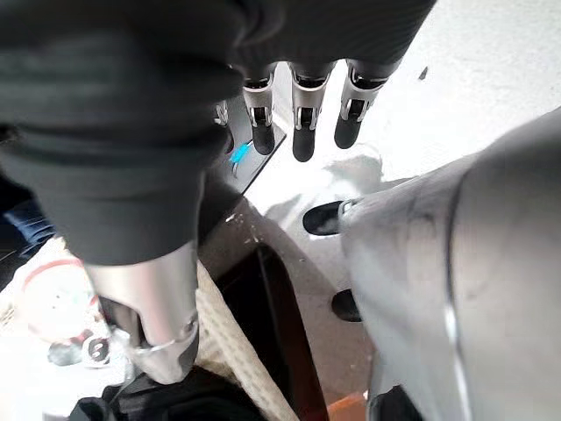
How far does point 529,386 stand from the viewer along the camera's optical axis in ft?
0.396

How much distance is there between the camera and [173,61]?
45 millimetres

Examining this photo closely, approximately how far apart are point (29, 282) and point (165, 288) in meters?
0.264

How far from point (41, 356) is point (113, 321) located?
0.824 ft

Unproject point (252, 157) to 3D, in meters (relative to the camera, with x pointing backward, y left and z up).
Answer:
(-0.559, 0.031, 0.135)

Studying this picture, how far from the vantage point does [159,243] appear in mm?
62

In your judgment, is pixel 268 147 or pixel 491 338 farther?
pixel 268 147

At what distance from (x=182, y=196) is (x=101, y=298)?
3.5cm

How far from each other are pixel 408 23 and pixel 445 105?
62.3cm

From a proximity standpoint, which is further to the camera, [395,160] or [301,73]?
[395,160]

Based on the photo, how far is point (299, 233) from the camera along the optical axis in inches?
24.78

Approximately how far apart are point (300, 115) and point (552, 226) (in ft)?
0.417

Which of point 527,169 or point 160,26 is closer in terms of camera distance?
point 160,26

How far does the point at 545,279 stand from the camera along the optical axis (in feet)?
0.382

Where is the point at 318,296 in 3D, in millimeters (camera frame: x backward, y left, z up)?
(-629, -117, -166)

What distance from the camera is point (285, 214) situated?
633 mm

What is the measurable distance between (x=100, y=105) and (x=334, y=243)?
0.604 meters

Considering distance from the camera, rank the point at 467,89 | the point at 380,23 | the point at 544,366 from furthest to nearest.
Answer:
the point at 467,89
the point at 544,366
the point at 380,23

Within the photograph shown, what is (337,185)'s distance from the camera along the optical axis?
2.004ft

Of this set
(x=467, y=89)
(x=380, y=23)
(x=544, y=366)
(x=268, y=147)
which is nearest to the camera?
(x=380, y=23)

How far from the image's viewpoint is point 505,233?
135 mm

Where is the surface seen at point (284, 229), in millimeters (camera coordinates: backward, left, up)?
(-635, -40, -13)

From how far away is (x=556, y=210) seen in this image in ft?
0.380
